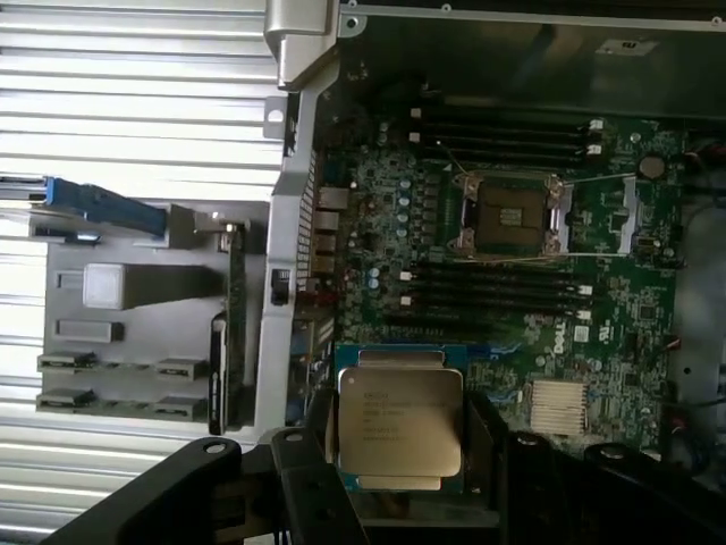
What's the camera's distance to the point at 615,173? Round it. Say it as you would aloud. Thirty-eight centimetres
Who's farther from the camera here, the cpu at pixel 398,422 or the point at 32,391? The point at 32,391
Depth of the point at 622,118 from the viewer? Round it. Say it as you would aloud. Thirty-eight centimetres
